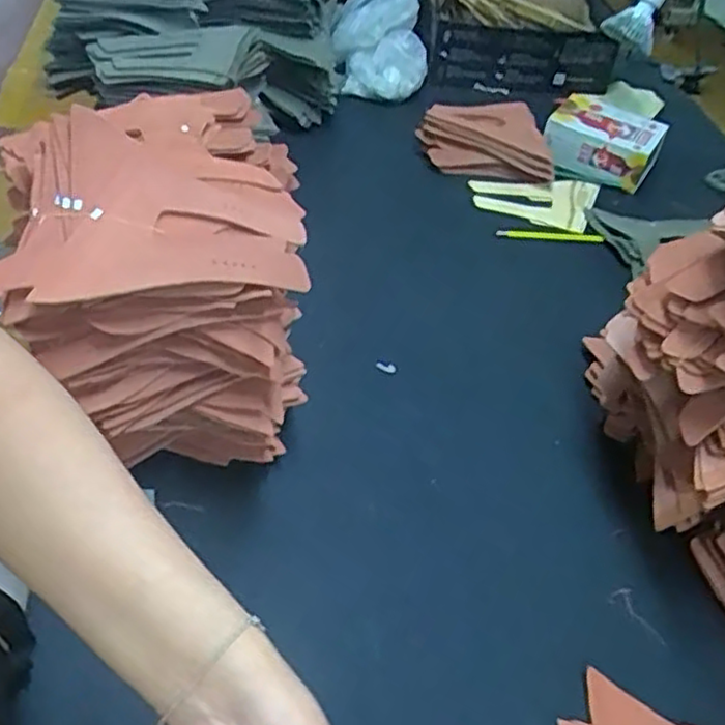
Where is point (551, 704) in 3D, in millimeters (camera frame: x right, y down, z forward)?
(137, 249, 535)

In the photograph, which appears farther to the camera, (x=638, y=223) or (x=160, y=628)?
(x=638, y=223)

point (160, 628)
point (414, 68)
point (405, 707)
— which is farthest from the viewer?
point (414, 68)

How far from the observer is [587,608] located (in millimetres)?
593

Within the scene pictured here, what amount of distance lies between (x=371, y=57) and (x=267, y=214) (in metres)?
0.735

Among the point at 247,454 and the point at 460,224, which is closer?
the point at 247,454

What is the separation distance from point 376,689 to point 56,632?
0.233 metres

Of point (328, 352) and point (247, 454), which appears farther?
point (328, 352)

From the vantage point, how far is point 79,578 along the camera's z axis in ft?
1.090

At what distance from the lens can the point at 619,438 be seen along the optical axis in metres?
0.714

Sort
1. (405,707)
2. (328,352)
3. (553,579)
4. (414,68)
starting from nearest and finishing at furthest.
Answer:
1. (405,707)
2. (553,579)
3. (328,352)
4. (414,68)

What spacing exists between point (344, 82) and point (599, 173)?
0.427 m

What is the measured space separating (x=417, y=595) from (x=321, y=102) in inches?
31.09

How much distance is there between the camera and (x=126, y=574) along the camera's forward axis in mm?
333

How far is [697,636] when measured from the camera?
0.593 meters

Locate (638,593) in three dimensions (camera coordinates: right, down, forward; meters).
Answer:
(0.231, 0.194, 0.615)

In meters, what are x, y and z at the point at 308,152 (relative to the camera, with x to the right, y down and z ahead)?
(-0.085, -0.328, 1.150)

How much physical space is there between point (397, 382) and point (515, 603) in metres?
0.360

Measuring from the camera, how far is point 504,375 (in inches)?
34.14

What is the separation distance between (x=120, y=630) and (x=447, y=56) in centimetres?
112.9

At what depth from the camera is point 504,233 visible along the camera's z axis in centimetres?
97.7

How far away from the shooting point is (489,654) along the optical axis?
55.5 centimetres

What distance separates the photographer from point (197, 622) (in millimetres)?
332
